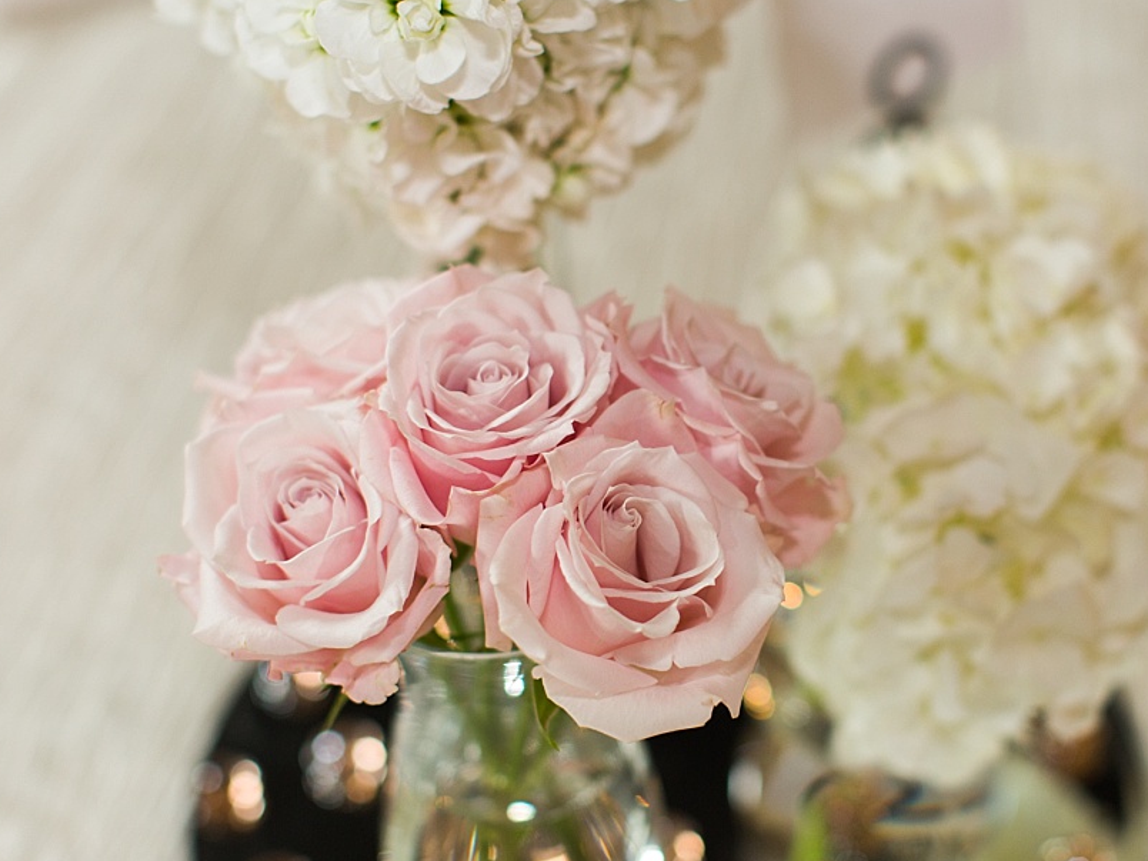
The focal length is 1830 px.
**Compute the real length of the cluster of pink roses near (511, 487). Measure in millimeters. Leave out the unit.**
145

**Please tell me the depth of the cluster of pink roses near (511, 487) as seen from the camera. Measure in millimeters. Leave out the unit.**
402

